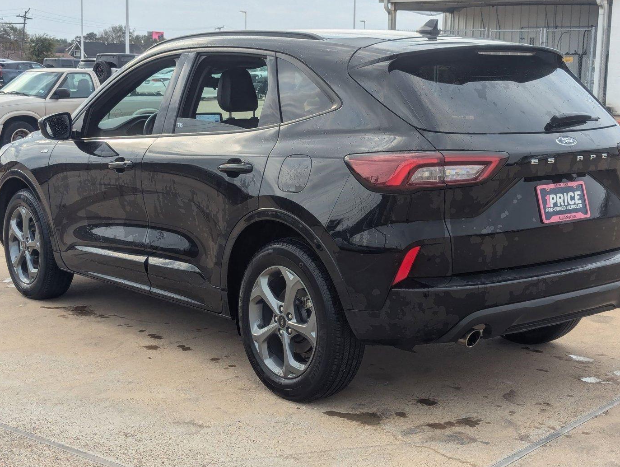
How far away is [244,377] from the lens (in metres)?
4.47

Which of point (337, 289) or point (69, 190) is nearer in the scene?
point (337, 289)

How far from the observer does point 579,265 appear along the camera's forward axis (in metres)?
3.88

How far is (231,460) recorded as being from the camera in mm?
3458

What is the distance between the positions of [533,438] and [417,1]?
26.8 meters

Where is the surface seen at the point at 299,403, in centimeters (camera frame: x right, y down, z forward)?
(-5, 81, 411)

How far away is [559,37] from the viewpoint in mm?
30484

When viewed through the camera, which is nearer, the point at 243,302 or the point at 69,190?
the point at 243,302

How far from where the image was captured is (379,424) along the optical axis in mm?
3842

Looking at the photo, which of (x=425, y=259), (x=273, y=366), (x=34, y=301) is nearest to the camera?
(x=425, y=259)

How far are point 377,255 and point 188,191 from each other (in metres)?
1.32

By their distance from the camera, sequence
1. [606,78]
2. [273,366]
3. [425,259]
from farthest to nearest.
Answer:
1. [606,78]
2. [273,366]
3. [425,259]

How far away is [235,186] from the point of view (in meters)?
4.17

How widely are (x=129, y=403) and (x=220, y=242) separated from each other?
89 centimetres

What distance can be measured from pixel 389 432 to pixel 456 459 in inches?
15.1

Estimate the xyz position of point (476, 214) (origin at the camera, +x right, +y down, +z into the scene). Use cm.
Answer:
(69, -8, 357)

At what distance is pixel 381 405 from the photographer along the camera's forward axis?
4076 millimetres

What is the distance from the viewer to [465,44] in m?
3.95

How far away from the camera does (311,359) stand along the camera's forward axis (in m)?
3.91

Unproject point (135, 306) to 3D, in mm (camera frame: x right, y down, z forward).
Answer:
(-1193, 502, 5914)

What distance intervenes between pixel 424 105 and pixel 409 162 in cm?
32

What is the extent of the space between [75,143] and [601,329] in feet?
11.4

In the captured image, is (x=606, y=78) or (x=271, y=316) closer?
(x=271, y=316)
